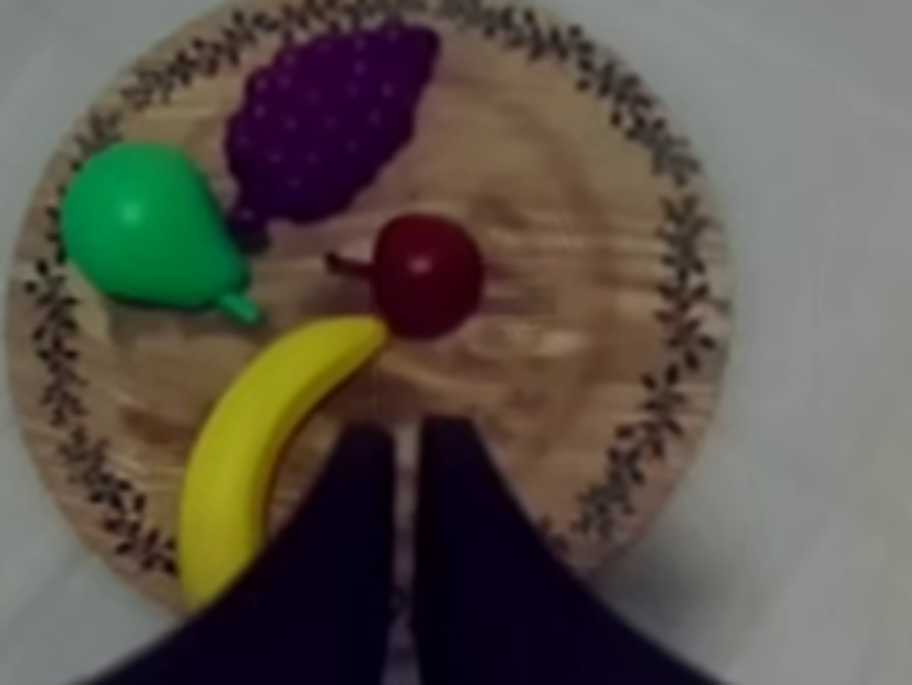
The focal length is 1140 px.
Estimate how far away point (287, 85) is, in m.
0.457
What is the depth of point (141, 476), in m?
0.435
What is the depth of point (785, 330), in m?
0.461
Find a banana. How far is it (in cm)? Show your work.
Position in the image: (319, 354)
Opposite edges: (180, 569), (334, 317)
Span in pixels = sqrt((334 - 180)^2 + (569 - 317)^2) = 295 px
Physical span: about 11.3 cm
Distance = focal length * physical span / span in pixels = 1140 * 11.3 / 295 = 43.7 cm
